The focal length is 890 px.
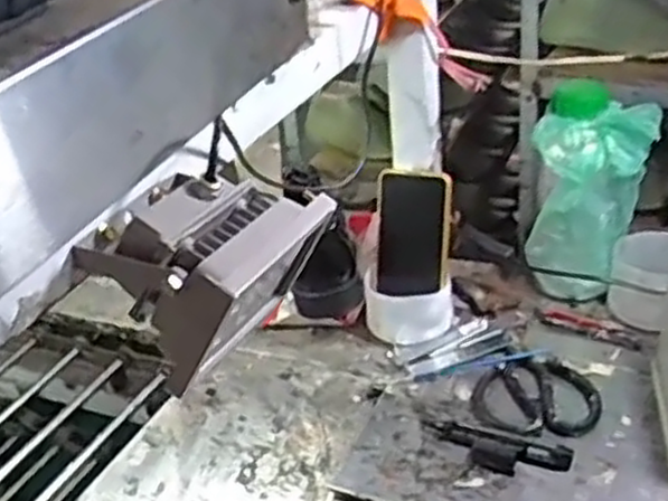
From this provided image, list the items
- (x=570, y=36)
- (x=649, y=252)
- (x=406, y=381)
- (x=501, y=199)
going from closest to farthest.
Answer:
1. (x=406, y=381)
2. (x=649, y=252)
3. (x=570, y=36)
4. (x=501, y=199)

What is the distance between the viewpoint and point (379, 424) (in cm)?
79.6

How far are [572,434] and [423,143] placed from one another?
12.23 inches

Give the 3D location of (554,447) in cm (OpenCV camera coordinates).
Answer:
(18.4, 16.5, 74.7)

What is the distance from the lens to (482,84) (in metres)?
0.842

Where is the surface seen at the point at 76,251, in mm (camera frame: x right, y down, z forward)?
(-136, 0, 464)

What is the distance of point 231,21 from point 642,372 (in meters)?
0.525

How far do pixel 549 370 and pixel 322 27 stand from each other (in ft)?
1.260

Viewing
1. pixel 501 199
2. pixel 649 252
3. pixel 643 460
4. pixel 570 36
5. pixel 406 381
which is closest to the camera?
pixel 643 460

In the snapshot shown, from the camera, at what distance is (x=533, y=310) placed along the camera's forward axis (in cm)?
93.6

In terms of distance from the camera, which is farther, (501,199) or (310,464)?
(501,199)

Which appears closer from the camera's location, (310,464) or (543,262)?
(310,464)

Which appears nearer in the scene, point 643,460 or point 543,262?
point 643,460

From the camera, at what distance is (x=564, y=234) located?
91.3 cm

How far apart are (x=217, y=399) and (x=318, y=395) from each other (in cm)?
9.9

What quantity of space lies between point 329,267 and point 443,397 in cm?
16.7

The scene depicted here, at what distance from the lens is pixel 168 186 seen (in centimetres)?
53.1

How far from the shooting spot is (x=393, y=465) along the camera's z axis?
29.55 inches

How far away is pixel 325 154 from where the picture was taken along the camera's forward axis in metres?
1.671

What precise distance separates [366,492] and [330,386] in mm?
156

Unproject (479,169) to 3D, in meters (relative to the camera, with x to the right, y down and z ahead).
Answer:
(0.369, -0.206, 2.269)

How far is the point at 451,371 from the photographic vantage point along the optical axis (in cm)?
85.4

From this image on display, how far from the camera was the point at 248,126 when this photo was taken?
0.637m
